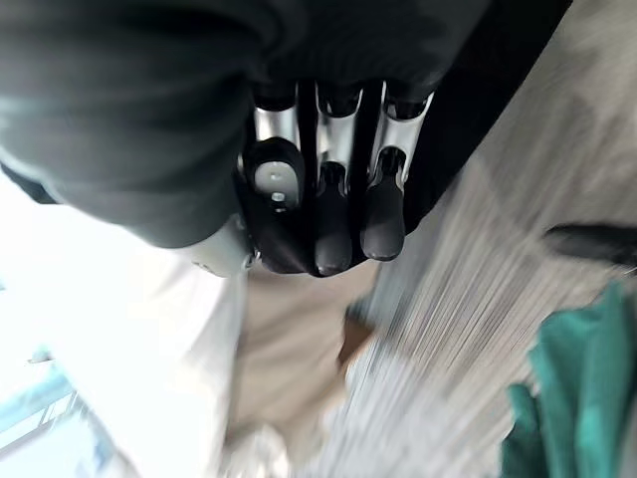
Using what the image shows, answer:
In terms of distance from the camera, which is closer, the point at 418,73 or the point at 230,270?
the point at 418,73

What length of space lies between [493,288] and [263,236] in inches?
28.22

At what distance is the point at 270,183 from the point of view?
0.088 metres

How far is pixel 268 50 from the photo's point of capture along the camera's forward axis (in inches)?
2.28

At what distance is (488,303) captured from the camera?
69.0 cm

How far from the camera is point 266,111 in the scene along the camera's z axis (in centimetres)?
8.1

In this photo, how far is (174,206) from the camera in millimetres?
65

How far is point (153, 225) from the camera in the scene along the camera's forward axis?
0.068 m

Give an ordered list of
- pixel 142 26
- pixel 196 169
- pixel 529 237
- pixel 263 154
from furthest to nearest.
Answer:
1. pixel 529 237
2. pixel 263 154
3. pixel 196 169
4. pixel 142 26

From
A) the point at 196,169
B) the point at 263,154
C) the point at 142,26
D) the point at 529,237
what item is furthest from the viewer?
the point at 529,237

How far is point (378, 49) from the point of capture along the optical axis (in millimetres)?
63

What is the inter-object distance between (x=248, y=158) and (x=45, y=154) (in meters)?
0.046

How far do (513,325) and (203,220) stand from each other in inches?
30.49

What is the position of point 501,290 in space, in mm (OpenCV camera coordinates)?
(416, 86, 656)

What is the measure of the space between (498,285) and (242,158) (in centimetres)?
72.4

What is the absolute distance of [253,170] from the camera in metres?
0.085

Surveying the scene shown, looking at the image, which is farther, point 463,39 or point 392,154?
point 392,154

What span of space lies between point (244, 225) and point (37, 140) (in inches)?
2.05

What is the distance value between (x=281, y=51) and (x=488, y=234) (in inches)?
27.16

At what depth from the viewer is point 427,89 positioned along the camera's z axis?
75 millimetres

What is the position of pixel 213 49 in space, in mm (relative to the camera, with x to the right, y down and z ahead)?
(-15, -31, 46)

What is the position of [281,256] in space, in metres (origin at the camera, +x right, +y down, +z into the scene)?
(-0.010, 0.002, 0.101)

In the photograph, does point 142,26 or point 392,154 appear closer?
point 142,26
